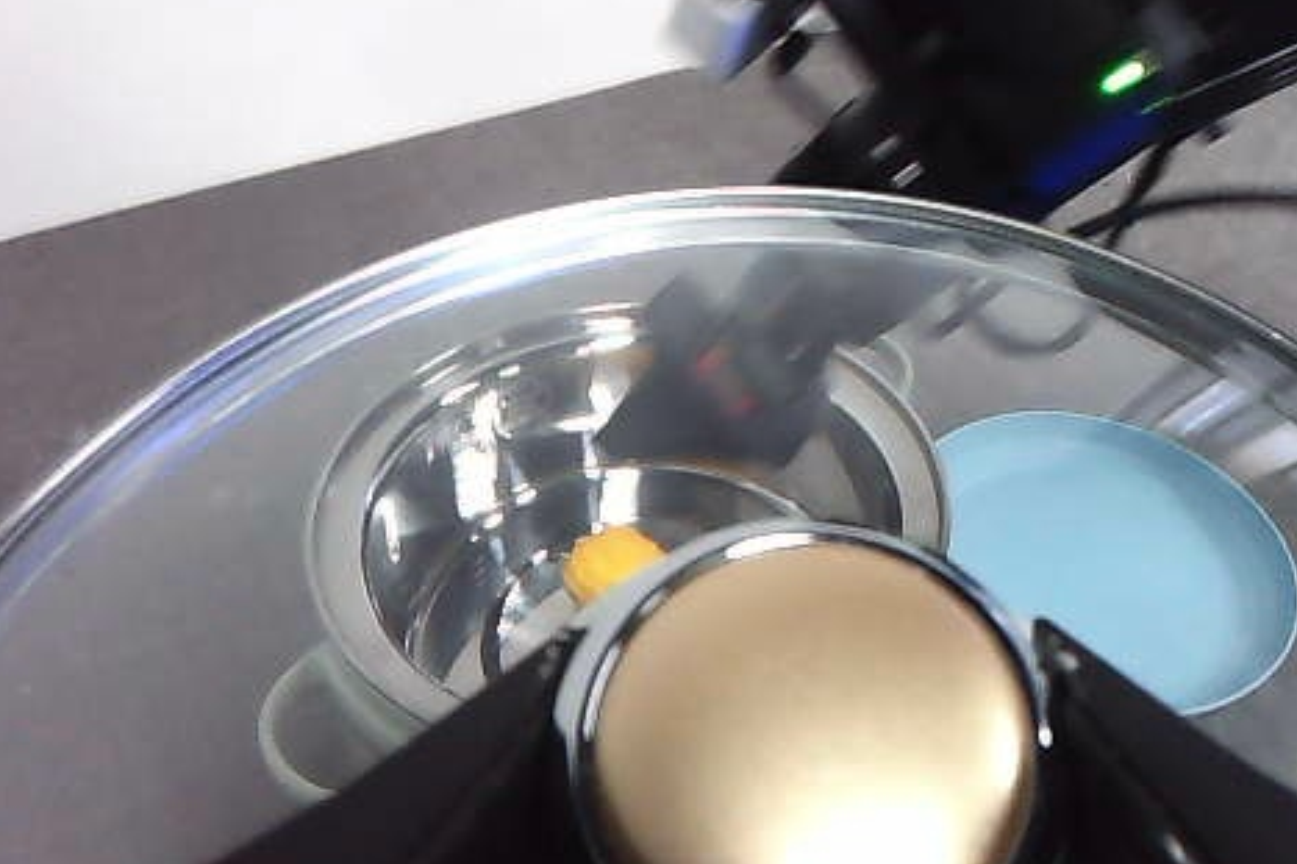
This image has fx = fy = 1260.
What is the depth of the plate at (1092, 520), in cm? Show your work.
True span: about 20.1 cm
Edge pixels: (947, 436), (1291, 646)
Apparent span = sqrt((1291 - 947)^2 + (646 - 436)^2) = 403 px
Depth = focal length * true span / apparent span = 1260 * 20.1 / 403 = 62.8 cm
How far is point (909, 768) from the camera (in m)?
0.098
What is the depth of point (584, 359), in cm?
20.5
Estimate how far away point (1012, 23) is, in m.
0.314
